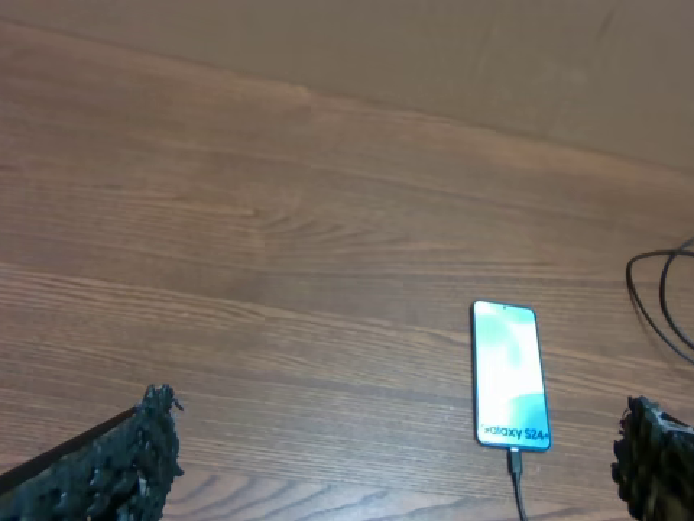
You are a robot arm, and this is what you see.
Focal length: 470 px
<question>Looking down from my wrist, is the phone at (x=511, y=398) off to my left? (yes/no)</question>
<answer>no</answer>
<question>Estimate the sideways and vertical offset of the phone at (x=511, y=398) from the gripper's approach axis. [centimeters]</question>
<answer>10.7 to the right, then 25.9 down</answer>
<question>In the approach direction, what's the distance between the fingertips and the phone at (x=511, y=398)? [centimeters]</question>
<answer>29.2</answer>
